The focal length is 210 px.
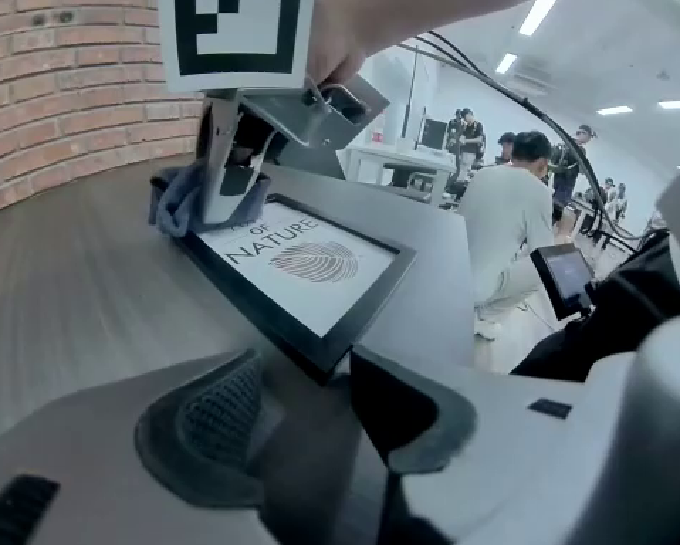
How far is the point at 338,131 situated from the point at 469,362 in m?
0.192

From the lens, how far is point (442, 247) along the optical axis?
0.831 feet

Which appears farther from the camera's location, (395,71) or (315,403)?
(395,71)

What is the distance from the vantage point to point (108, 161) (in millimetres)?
320

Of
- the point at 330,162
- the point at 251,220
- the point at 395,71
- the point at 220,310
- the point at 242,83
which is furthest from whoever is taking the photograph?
the point at 395,71

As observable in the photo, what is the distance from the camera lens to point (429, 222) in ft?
1.014

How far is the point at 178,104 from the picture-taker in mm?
417

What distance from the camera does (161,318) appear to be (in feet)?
0.359

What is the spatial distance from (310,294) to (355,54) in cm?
16.6

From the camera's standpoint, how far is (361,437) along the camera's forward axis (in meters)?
0.092

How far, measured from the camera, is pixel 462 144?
2.976 meters

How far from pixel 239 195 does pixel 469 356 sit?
200 millimetres

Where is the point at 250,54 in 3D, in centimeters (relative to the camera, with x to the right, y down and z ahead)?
(-3.4, -9.1, 5.8)

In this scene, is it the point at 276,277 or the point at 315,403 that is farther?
the point at 276,277

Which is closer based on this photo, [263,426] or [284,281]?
[263,426]

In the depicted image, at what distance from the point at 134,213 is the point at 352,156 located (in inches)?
46.34

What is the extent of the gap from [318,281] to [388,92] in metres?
1.896

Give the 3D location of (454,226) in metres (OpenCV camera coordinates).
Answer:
(0.179, -0.067, 0.316)

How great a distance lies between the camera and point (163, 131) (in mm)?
423

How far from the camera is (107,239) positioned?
0.149 metres

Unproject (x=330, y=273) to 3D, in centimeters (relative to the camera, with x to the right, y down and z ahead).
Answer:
(-0.8, 0.1, 17.2)

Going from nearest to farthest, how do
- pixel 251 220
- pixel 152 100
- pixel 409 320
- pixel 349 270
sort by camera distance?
pixel 409 320, pixel 349 270, pixel 251 220, pixel 152 100

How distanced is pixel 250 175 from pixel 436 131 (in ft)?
12.272
